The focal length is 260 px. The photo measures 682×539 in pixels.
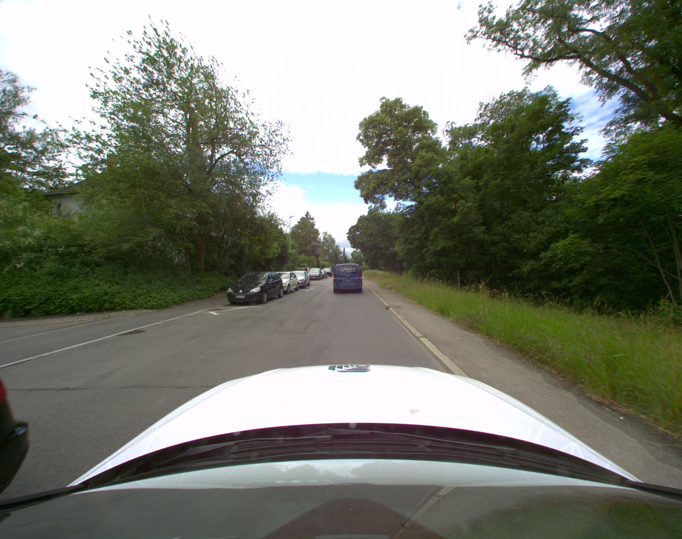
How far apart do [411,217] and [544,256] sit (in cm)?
1040

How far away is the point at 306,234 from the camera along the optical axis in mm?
65197

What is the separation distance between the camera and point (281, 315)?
8.43 meters

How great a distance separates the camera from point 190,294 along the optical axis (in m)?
11.7

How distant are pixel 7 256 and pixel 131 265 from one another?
11.6ft

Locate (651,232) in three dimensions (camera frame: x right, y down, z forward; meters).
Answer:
(12.86, -1.48, 10.75)

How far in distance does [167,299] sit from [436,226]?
1479cm

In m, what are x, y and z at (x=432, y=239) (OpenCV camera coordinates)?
(5.84, -1.87, 17.26)

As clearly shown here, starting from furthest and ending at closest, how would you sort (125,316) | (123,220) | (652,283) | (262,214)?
(262,214) → (652,283) → (123,220) → (125,316)

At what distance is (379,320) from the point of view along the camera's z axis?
7.38m

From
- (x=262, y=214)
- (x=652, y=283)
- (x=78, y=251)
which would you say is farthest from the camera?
(x=262, y=214)

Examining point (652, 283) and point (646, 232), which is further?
point (652, 283)

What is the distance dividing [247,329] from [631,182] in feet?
49.2

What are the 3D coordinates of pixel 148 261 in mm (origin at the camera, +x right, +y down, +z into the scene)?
(-8825, -268, 11438)

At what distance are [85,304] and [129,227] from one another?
371 cm

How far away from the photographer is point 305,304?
11.2 m

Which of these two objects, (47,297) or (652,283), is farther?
(652,283)

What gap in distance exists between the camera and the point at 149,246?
11.0 meters

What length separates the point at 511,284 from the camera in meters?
18.2

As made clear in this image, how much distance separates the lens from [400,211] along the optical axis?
20.0 metres

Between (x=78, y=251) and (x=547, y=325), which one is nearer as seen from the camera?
(x=547, y=325)

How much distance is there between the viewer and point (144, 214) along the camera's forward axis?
929 centimetres

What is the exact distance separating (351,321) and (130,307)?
8.25 meters
